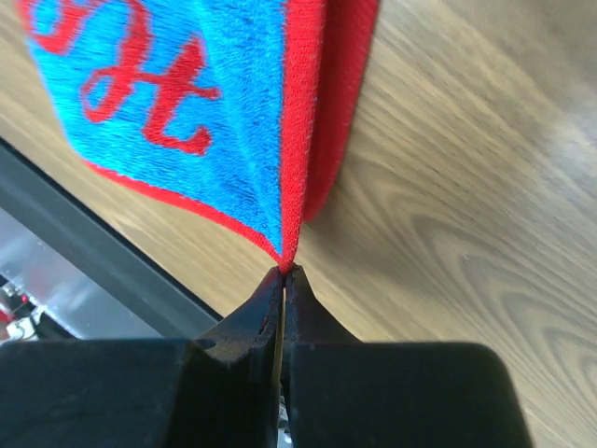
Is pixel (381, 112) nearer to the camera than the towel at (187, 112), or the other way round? Pixel (381, 112)
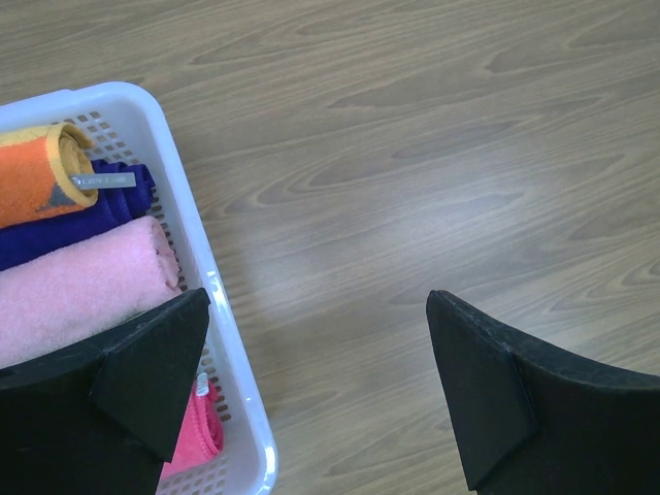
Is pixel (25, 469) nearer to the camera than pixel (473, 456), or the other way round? Pixel (25, 469)
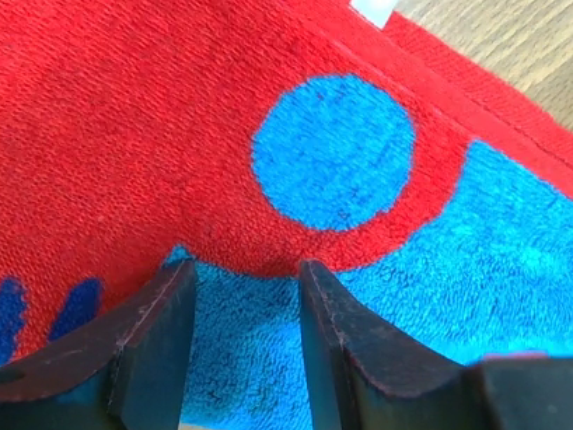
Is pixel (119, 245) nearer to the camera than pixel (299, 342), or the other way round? Pixel (119, 245)
